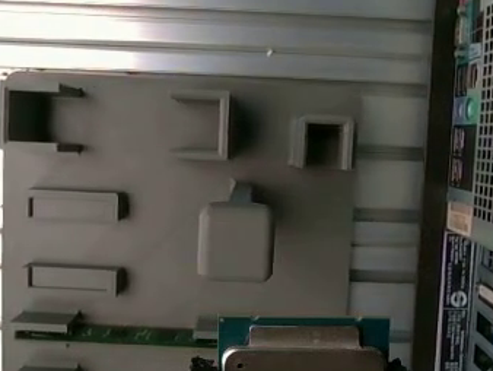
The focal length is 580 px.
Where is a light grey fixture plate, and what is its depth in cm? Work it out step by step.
Position in the image: (102, 216)
Endpoints: (3, 237), (349, 243)
Size in the image = √((349 - 3)² + (243 - 237)²) = 346 px
True size ≈ 21.6 cm
Distance from the camera = focal length × true size / size in the image = 580 × 21.6 / 346 = 36.2 cm
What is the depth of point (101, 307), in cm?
36.4
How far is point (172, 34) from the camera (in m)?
0.356
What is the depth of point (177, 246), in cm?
36.1
